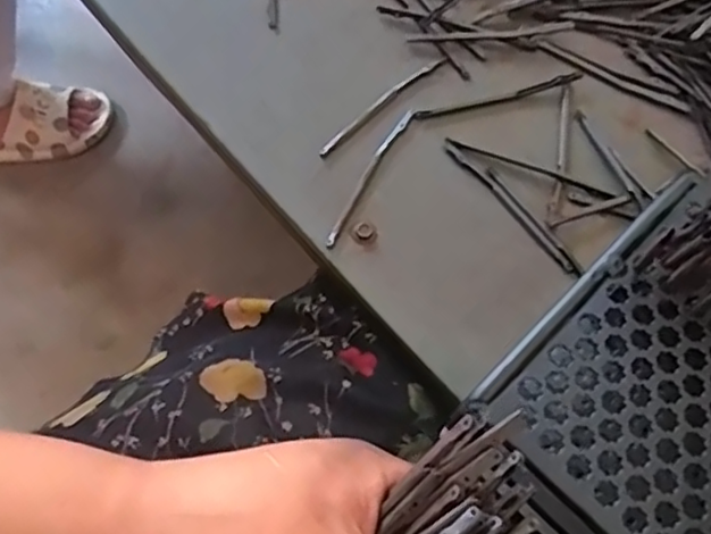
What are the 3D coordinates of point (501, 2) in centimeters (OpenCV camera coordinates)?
(9.0, -16.3, 44.4)

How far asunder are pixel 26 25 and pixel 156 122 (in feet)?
0.947

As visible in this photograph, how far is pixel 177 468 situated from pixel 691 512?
0.171m

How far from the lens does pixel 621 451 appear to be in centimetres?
25.0

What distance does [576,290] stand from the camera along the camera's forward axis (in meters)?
0.276

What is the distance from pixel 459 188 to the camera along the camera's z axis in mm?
393

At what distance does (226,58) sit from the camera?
0.429m

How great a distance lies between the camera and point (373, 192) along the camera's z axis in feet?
1.283

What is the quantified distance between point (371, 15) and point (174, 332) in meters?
0.234

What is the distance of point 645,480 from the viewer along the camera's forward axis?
0.809 feet

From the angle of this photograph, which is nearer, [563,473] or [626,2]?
[563,473]

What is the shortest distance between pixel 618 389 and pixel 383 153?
196 millimetres

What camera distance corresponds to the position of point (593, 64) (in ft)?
1.407

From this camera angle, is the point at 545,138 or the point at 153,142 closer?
the point at 545,138

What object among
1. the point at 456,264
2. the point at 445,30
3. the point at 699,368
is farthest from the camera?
the point at 445,30

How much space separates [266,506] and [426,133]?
0.251 m

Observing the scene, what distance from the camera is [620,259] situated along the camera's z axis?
28.1 centimetres

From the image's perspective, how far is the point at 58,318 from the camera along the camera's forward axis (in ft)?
2.842

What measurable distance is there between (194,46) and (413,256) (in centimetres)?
18.6

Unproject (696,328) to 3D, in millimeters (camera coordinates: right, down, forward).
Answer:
(128, 23, 271)

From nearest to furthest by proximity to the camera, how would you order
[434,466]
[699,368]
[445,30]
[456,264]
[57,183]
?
[434,466] < [699,368] < [456,264] < [445,30] < [57,183]

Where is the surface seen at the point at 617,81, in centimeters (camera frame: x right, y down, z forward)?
(15.4, -10.9, 42.3)

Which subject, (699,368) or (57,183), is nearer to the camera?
(699,368)
